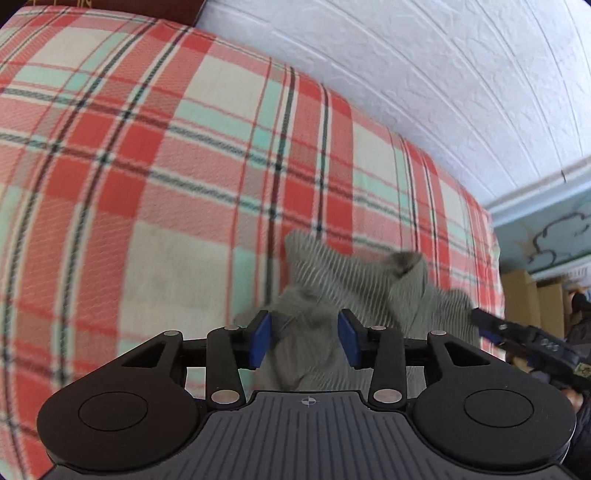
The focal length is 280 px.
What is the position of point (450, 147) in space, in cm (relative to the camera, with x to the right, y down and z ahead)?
(31.9, -22.4, 51.4)

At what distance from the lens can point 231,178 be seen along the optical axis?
22.1 cm

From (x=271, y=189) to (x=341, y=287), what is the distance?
10.5cm

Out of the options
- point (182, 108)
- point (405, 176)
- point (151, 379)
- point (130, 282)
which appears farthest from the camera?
point (405, 176)

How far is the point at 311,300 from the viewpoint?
0.214 m

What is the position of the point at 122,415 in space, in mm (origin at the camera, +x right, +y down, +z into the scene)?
(-43, 39, 45)

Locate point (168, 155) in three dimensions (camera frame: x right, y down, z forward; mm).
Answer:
(-109, -75, 192)

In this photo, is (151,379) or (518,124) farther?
(518,124)

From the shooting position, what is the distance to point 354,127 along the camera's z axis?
0.342 metres

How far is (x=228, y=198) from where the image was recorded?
214 millimetres

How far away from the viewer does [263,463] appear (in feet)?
0.130

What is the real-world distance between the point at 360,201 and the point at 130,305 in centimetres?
24.8

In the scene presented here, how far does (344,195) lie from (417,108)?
31.0 centimetres

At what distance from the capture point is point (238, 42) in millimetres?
286

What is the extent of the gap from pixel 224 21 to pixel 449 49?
345mm

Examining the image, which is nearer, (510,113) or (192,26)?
(192,26)

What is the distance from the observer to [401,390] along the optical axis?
0.061 meters

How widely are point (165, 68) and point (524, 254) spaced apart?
1.386 metres

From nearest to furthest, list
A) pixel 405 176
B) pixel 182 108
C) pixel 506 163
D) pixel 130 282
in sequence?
pixel 130 282 → pixel 182 108 → pixel 405 176 → pixel 506 163

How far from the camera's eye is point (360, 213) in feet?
0.970

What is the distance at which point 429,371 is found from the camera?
3.13 inches

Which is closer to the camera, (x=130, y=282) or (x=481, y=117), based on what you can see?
(x=130, y=282)

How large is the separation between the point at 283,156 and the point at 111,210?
0.544 ft
